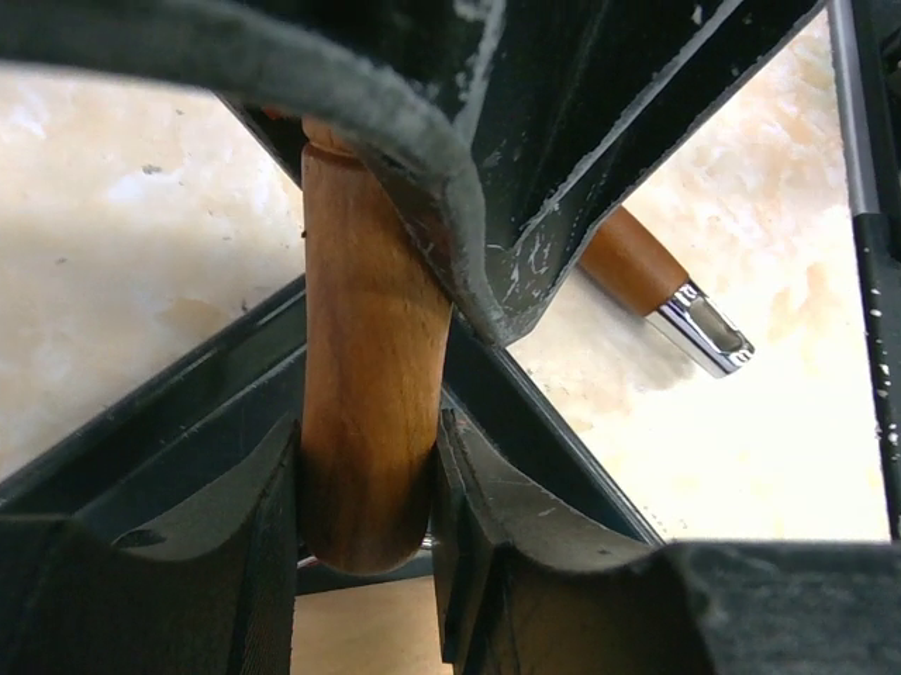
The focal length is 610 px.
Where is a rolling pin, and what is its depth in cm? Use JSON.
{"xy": [369, 353], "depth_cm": 10.3}
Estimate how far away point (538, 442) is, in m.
0.210
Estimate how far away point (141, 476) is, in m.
0.189
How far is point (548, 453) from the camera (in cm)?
20.9
